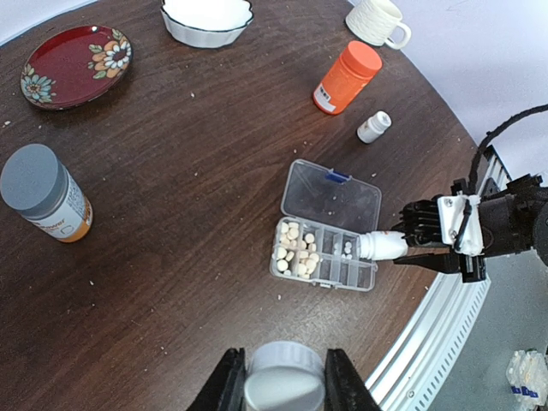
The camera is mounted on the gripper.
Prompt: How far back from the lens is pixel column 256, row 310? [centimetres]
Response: 28.7 centimetres

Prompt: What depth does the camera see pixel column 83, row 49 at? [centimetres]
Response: 28.9 centimetres

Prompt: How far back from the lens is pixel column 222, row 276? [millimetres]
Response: 285 millimetres

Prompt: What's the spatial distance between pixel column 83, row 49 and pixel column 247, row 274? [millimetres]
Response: 376 millimetres

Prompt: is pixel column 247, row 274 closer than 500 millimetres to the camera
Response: Yes

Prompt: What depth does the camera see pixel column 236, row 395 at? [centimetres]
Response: 7.9 centimetres

